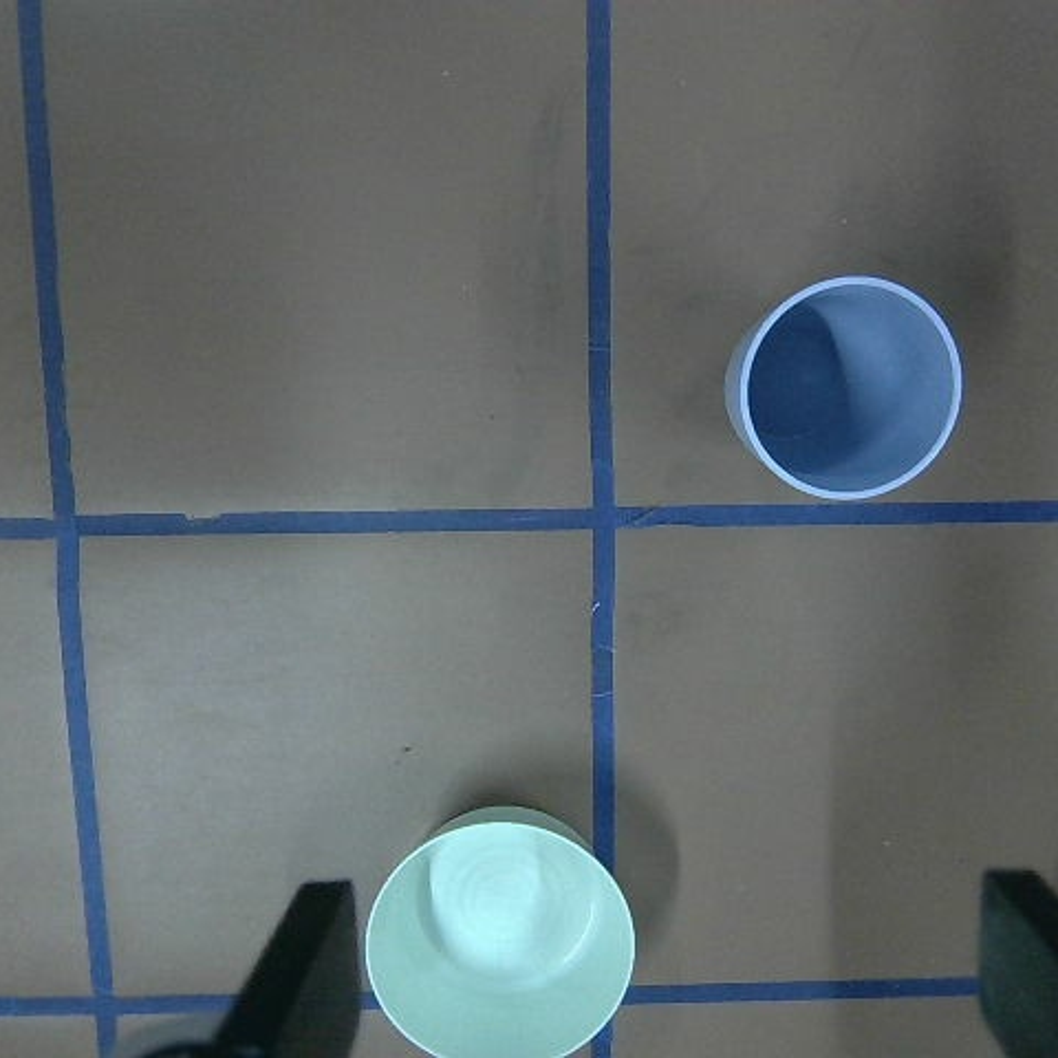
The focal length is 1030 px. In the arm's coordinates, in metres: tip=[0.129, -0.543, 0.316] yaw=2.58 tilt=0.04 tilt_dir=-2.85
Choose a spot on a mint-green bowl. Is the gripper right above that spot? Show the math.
Mint-green bowl: pixel (499, 964)
Going straight down, the gripper lands at: (598, 597)
Gap right in the image ~ -0.052 m
Gap up in the image ~ -0.180 m
Image right, in the arm's axes = (cos(yaw), sin(yaw)) = (cos(2.58), sin(2.58)) = (-0.846, 0.533)
Image up, in the arm's axes = (-sin(yaw), cos(yaw)) = (-0.533, -0.846)
Move = gap right * image right + gap up * image up = -0.052 * (-0.846, 0.533) + (-0.180) * (-0.533, -0.846) = (0.140, 0.125) m
Goal = tip + move = (0.129, -0.543) + (0.140, 0.125) = (0.269, -0.418) m
Length of the move = sqrt(0.140**2 + 0.125**2) = 0.188 m
Lined up (within 0.02 m)? 0.188 >= 0.02, so no
